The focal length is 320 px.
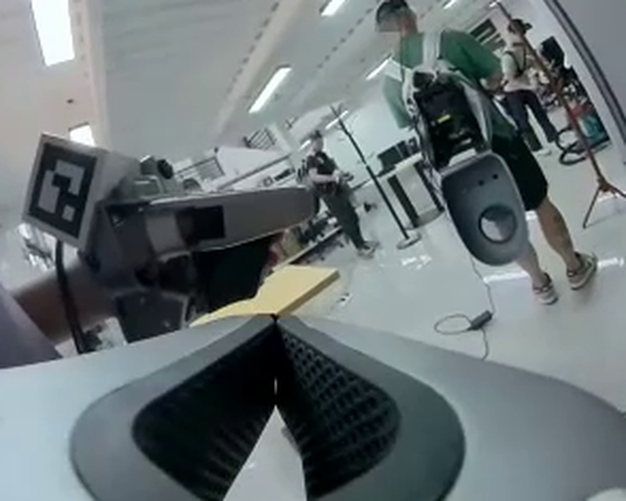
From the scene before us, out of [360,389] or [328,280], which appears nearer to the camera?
[360,389]

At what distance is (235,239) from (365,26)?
4.461 metres

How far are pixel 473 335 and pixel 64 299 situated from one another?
1726 mm

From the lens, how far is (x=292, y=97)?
411.5 cm

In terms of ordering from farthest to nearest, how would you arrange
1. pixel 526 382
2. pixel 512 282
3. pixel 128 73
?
pixel 128 73 > pixel 512 282 > pixel 526 382

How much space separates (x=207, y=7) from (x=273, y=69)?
1.482 m

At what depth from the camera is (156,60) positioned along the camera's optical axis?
2.339 meters

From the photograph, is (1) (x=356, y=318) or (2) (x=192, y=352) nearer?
(2) (x=192, y=352)

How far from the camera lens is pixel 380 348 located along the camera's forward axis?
94 millimetres

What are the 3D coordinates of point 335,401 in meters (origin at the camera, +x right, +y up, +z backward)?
(0.007, -0.042, -0.093)

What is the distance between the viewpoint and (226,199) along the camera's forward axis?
0.178 meters

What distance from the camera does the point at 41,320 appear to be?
0.214m

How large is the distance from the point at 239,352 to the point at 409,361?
4.6 cm

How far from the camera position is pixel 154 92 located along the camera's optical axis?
9.094ft

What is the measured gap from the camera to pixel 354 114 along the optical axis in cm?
448.9

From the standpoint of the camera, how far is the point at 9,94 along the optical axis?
64.97 inches

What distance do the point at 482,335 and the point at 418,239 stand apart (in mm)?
1938

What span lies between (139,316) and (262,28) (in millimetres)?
3422

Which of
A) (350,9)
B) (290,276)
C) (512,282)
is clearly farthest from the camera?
(350,9)

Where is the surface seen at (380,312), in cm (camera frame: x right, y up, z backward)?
(48.0, -45.2, -241.9)

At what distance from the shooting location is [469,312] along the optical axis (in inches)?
70.41

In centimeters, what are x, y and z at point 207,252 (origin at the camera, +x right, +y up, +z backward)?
(-6.9, -0.3, -21.0)

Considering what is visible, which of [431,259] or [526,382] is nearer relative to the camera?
[526,382]
